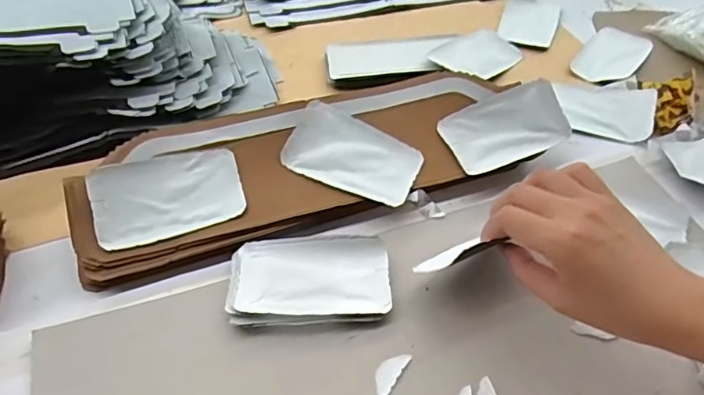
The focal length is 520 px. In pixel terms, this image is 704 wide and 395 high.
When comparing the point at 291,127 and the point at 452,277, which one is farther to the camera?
the point at 291,127

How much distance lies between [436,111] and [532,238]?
0.663ft

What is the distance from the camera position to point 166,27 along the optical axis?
54.4 cm

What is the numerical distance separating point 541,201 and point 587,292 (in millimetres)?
63

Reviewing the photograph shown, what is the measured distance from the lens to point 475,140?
486 millimetres

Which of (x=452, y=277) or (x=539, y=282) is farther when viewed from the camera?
(x=452, y=277)

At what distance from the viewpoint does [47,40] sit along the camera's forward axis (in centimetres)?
48.5

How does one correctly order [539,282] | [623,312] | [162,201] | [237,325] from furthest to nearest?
[162,201] > [237,325] > [539,282] > [623,312]

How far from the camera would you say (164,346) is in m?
0.381

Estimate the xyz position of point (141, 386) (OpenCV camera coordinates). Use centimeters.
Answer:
(-14.8, 13.3, 36.1)

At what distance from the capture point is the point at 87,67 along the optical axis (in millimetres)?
493

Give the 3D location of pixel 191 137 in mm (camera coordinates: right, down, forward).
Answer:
(-141, -52, 451)

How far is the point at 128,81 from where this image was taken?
0.519 metres

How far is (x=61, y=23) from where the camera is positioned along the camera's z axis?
0.504 metres

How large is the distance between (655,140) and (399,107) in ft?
0.845

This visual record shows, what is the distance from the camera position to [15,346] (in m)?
0.388

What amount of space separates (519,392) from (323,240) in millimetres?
188

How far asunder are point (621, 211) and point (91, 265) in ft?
1.287

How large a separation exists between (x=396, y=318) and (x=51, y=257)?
0.297 metres

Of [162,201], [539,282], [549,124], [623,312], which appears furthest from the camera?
[549,124]

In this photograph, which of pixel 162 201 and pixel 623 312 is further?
pixel 162 201

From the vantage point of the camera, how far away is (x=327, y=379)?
0.370m

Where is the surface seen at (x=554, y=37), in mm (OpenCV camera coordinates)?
(253, -200, 646)
